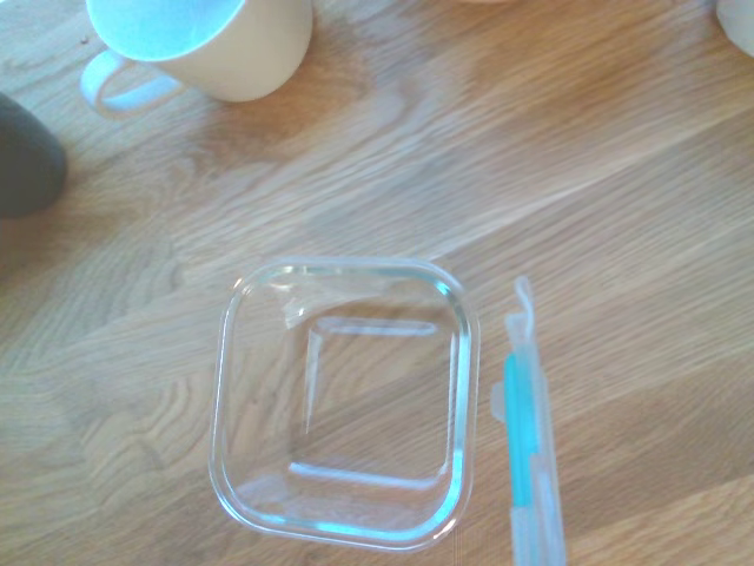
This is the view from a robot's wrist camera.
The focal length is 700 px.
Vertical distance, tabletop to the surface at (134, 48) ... 0.074 m
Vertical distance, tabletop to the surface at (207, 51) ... 0.077 m
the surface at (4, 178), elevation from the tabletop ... 0.045 m
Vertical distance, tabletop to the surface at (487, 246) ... 0.000 m
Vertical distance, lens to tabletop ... 0.365 m
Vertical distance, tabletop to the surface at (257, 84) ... 0.022 m
